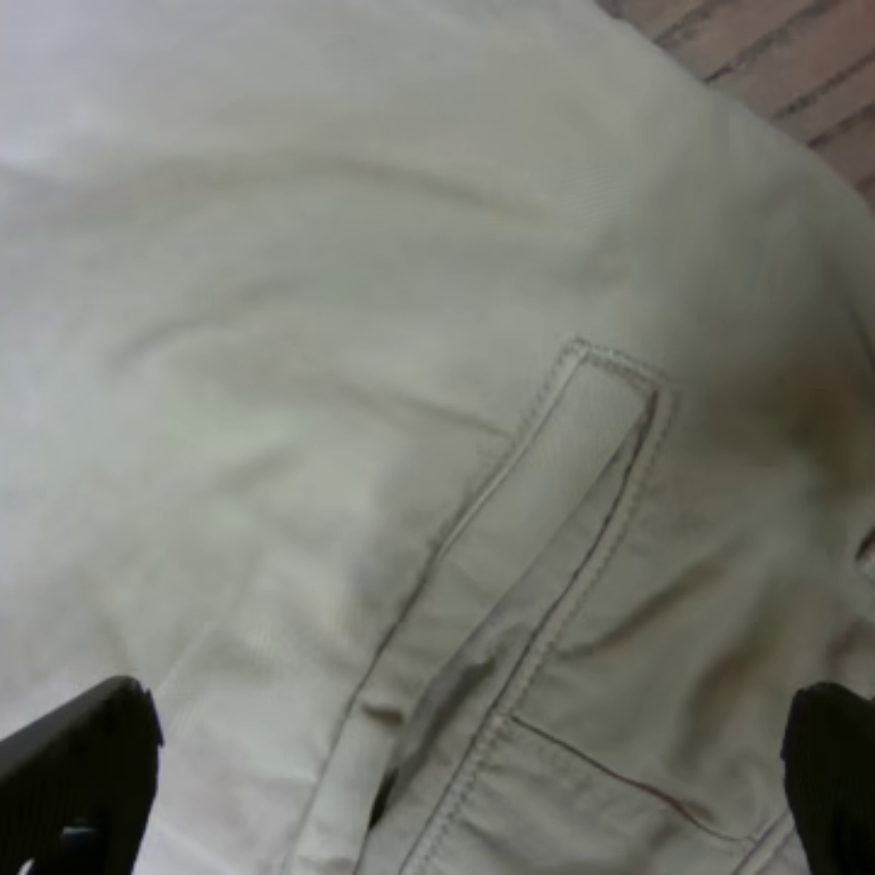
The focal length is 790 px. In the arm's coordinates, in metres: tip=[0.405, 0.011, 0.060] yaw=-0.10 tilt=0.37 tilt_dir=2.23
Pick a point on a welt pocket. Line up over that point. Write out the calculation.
Welt pocket: at (550, 535)
Going straight down, the gripper lands at: (555, 560)
Error right in the picture ~ -0.001 m
Error up in the picture ~ 0.005 m
Picture right, in the arm's axes = (cos(yaw), sin(yaw)) = (cos(-0.10), sin(-0.10)) = (0.995, -0.100)
Picture up, in the arm's axes = (-sin(yaw), cos(yaw)) = (0.100, 0.995)
Move = error right * picture right + error up * picture up = -0.001 * (0.995, -0.100) + 0.005 * (0.100, 0.995) = (0.000, 0.005) m
Target = tip + move = (0.405, 0.011) + (0.000, 0.005) = (0.405, 0.016) m
Distance to move = sqrt(0.000**2 + 0.005**2) = 0.005 m
Lined up to begin with (within 0.02 m)? 0.005 < 0.02, so yes
